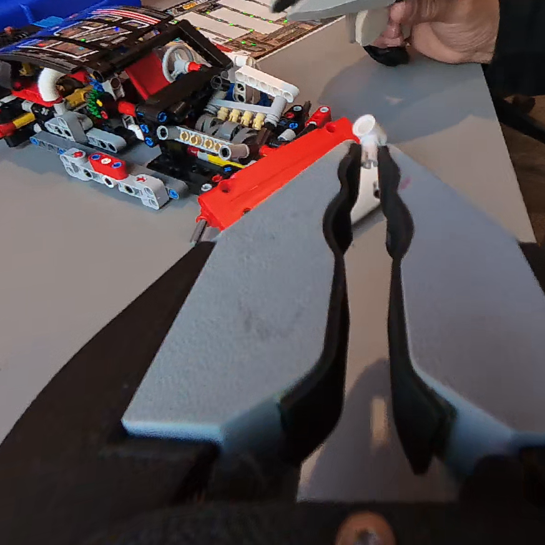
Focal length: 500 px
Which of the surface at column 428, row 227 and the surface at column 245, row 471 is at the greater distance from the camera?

The surface at column 428, row 227 is further away.

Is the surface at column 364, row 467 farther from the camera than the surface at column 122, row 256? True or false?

false

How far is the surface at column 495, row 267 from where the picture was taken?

It's roughly 8.4 centimeters from the lens.

